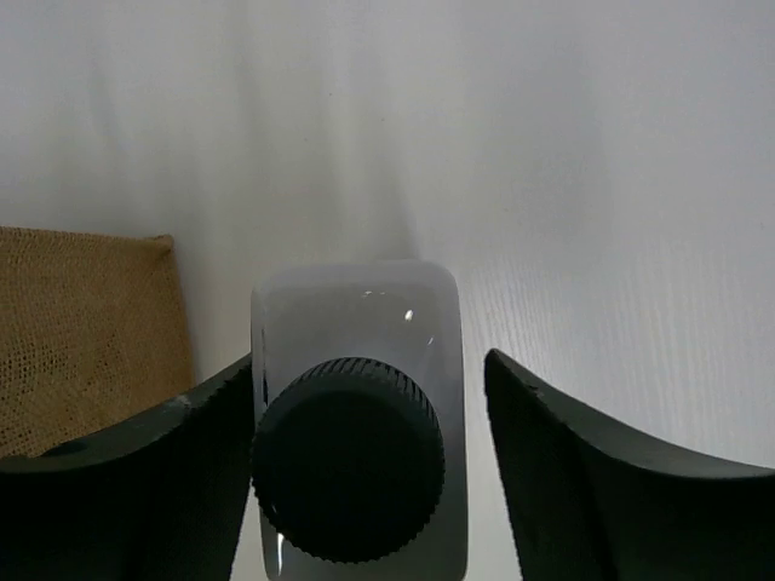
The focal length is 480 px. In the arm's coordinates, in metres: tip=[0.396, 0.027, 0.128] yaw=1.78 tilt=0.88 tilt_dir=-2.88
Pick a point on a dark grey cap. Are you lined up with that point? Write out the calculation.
Dark grey cap: at (351, 460)
Going straight down, the gripper lands at: (375, 358)
Offset right in the picture ≈ 0.001 m
Offset up in the picture ≈ -0.009 m
Picture right, in the arm's axes = (cos(yaw), sin(yaw)) = (cos(1.78), sin(1.78)) = (-0.208, 0.978)
Picture up, in the arm's axes = (-sin(yaw), cos(yaw)) = (-0.978, -0.208)
Move = offset right × picture right + offset up × picture up = 0.001 × (-0.208, 0.978) + (-0.009) × (-0.978, -0.208) = (0.009, 0.003) m
New position = tip + move = (0.396, 0.027) + (0.009, 0.003) = (0.405, 0.030) m
Length of the move = √(0.009² + 0.003²) = 0.009 m
Lined up (within 0.02 m)? 0.009 < 0.02, so yes
